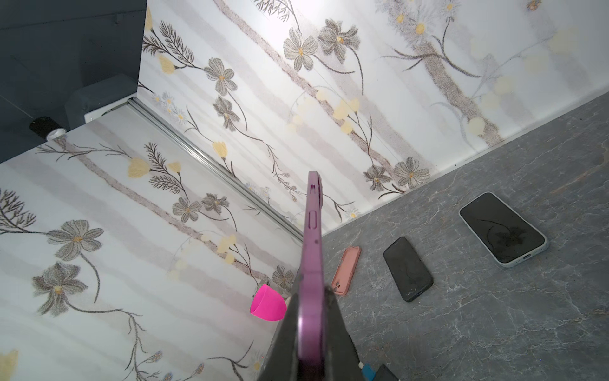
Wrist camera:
How long would the black phone case at column 409, row 294 be if I held it up to a ruler in mm? No need to be exact. Leave out the unit. 138
Width across the black phone case at column 409, row 294, please. Answer in mm. No need to be exact. Leave out the unit. 74
please estimate depth for the black phone case at column 409, row 294
Answer in mm. No need to be exact. Leave out the unit. 449
Compute the depth of the pink-edged phone at column 345, row 270 in camera coordinates. Answer in mm. No need to be exact. Leave out the unit. 680
